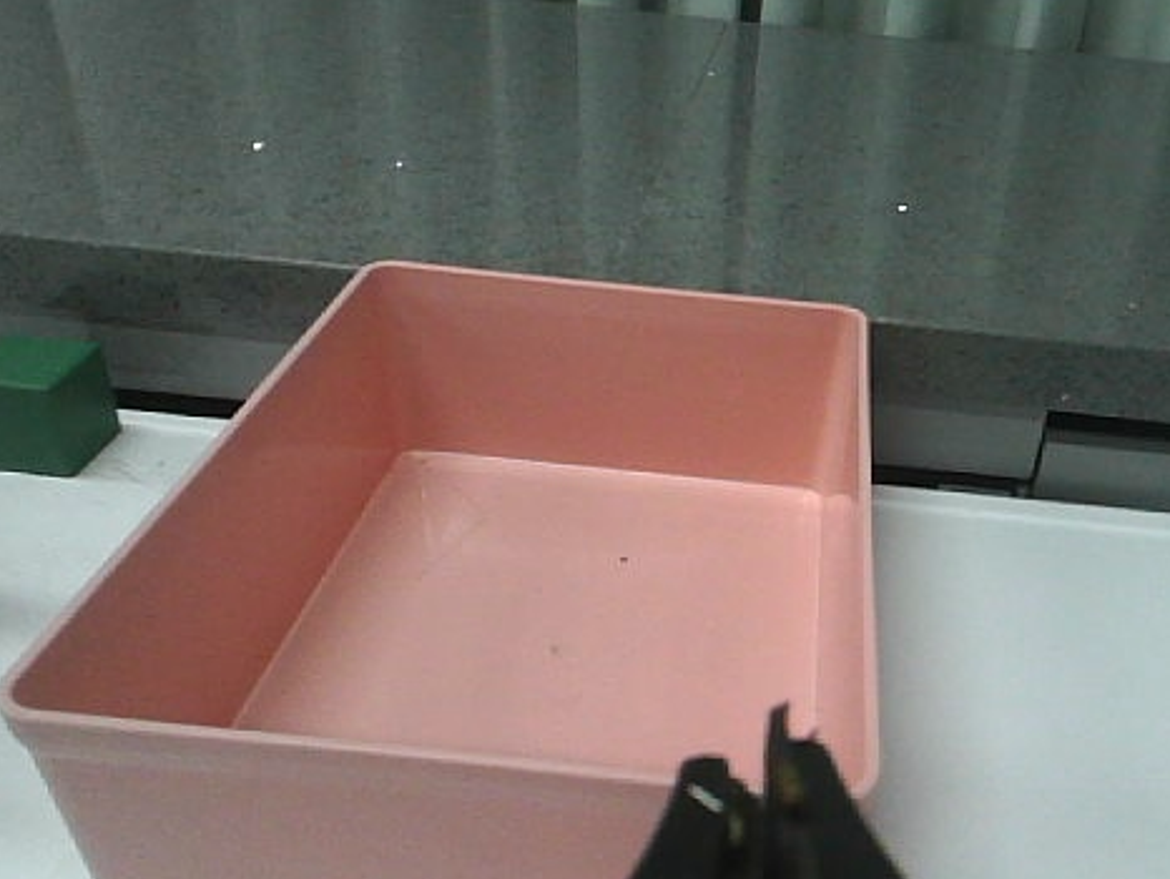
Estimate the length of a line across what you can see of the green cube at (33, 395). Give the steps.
Real size ≈ 6.4 cm
Edge pixels: (28, 470), (38, 338)
Size in pixels = √((38 − 28)² + (470 − 338)²) = 132 px
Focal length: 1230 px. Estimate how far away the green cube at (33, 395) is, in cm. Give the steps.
Depth = focal length × real size ÷ size in pixels = 1230 × 6.4 ÷ 132 = 59.6 cm
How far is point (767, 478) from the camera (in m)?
0.63
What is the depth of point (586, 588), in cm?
54.7
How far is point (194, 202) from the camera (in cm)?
65.2
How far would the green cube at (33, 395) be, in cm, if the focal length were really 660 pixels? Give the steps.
Depth = focal length × real size ÷ size in pixels = 660 × 6.4 ÷ 132 = 32.0 cm
